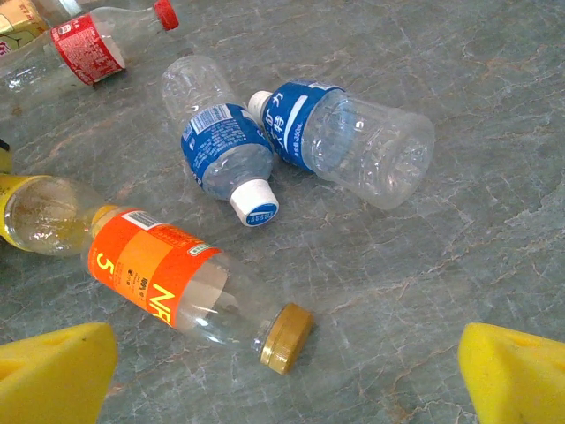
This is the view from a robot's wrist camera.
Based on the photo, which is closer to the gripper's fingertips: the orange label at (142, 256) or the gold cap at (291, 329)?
gold cap
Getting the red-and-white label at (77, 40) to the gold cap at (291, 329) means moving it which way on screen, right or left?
right
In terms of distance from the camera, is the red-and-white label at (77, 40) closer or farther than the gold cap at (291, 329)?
farther
